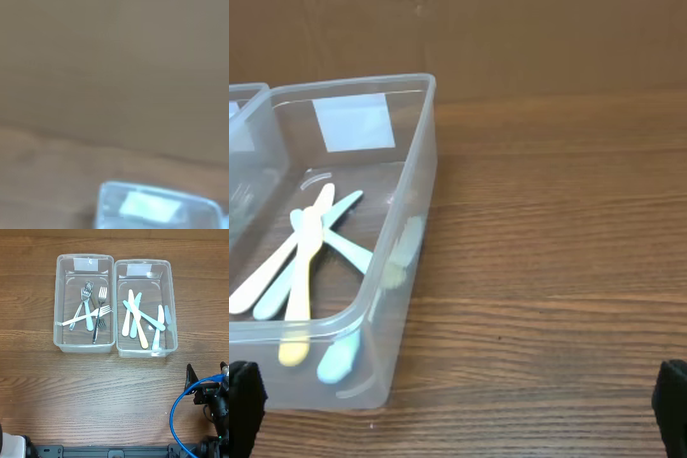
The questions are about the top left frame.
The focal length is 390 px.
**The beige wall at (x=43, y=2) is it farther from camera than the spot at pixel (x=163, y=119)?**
No.

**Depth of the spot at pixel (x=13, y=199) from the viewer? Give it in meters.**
0.683 meters.

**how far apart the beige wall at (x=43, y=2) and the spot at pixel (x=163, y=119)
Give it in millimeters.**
313 millimeters.

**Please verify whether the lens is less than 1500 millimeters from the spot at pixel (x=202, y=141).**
Yes.

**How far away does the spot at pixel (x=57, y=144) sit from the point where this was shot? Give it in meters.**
0.787 meters.

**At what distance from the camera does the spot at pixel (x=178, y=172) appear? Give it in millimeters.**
817 millimeters.

